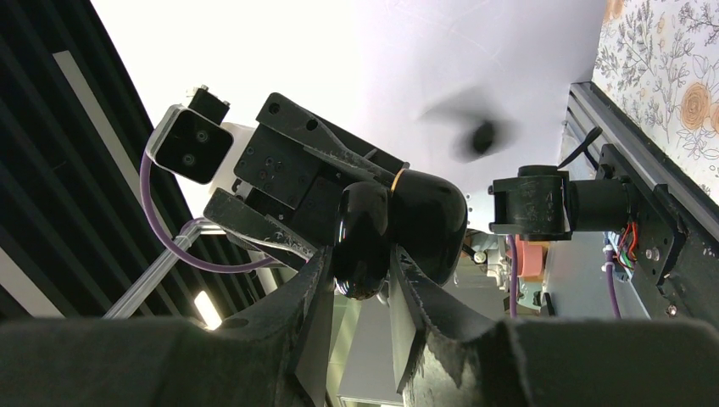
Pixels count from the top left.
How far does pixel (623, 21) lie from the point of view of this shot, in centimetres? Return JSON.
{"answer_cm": 44.4}

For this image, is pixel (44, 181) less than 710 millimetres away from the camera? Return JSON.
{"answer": false}

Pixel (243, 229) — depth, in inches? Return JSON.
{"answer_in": 8.6}

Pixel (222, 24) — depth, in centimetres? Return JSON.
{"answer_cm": 70.5}

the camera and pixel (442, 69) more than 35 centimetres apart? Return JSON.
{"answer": true}

